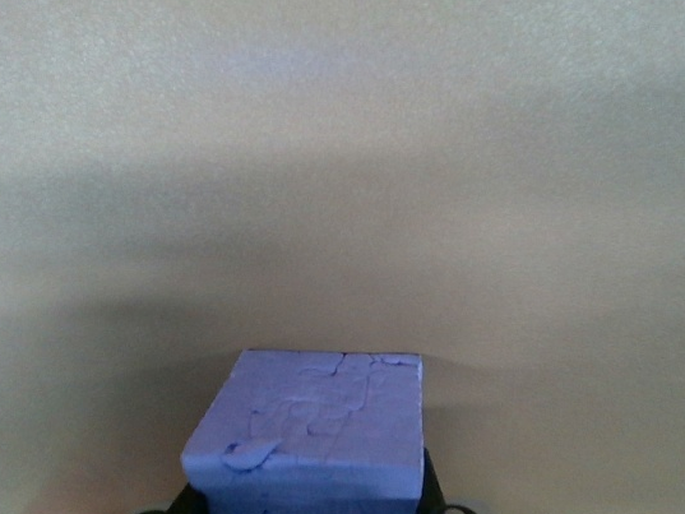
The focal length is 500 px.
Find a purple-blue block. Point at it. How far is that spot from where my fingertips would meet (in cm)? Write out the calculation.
Where the fingertips would meet: at (318, 467), depth ≈ 16.4 cm
Purple-blue block: at (304, 452), depth ≈ 12.1 cm
Ahead = object depth - fingertip depth = 12.1 - 16.4 = -4.3 cm
Right of the fingertips ≈ -0.1 cm
Down from the fingertips ≈ -2.0 cm
Total distance = √(ahead² + right² + down²) = √((-4.3)² + (-0.1)² + (-2.0)²) = 4.7 cm
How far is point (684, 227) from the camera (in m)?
0.143
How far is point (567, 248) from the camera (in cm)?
14.9
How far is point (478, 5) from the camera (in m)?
0.129
